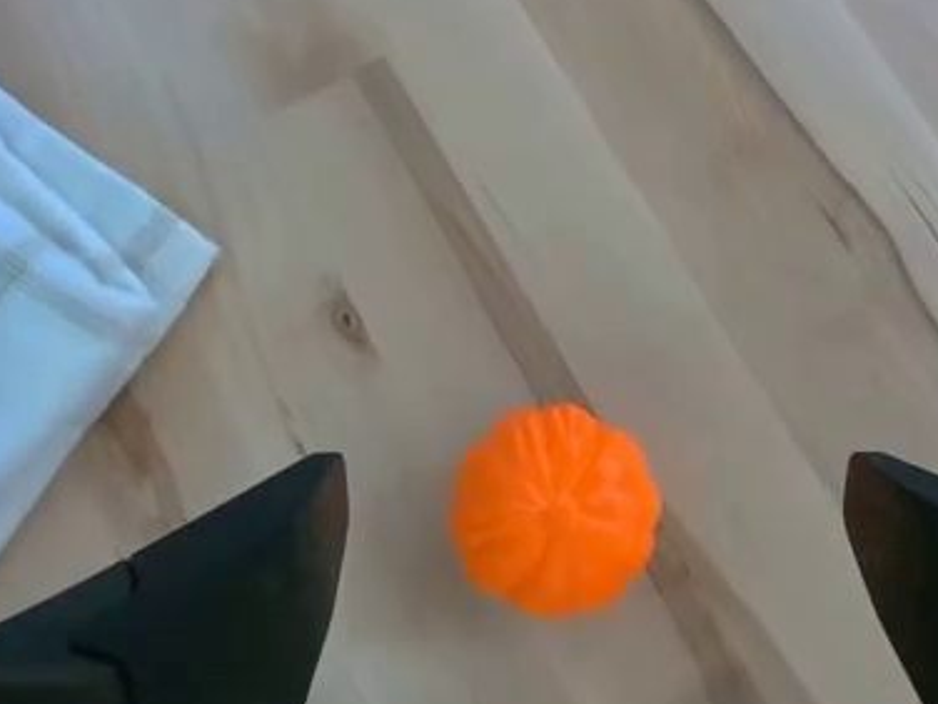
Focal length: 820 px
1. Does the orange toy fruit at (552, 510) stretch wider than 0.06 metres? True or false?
False.
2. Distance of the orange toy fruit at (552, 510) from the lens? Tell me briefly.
Its depth is about 0.185 metres.
